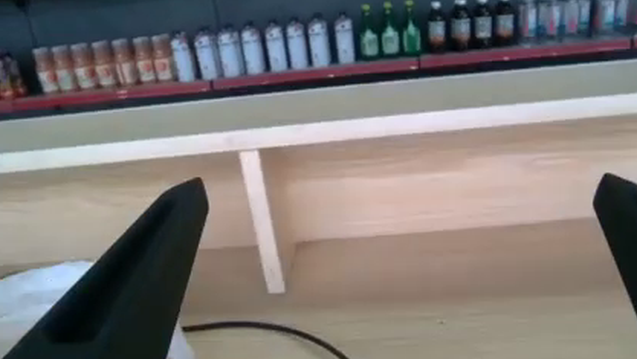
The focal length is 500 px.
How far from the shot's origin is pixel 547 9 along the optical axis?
1.719 meters

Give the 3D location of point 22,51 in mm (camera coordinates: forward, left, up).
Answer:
(2071, 1145, 494)

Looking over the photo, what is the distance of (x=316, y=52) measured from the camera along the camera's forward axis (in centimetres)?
190.0

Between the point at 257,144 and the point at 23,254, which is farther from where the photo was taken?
the point at 23,254

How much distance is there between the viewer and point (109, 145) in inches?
18.23

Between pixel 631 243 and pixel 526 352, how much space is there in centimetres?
31.8

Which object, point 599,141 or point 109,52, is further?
point 109,52

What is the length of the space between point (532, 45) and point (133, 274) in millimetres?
1890

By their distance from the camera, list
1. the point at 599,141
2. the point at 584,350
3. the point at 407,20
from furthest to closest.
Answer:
the point at 407,20, the point at 599,141, the point at 584,350

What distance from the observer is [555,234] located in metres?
0.513

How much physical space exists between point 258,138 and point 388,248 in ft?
0.676

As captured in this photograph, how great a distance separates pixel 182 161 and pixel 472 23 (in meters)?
1.528

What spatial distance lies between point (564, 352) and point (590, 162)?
0.224 m

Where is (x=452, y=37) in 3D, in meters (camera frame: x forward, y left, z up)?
(1.798, -0.493, 0.515)

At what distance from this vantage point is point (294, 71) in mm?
1902

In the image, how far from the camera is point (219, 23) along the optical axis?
6.655 ft

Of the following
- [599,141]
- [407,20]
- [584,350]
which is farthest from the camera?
[407,20]

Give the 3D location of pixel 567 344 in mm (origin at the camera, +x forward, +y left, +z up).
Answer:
(374, -203, -135)

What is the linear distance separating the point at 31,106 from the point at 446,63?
1545 millimetres

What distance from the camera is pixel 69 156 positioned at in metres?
0.465

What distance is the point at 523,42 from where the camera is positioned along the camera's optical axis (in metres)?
1.763

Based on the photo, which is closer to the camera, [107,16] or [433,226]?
[433,226]

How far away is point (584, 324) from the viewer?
0.389 meters
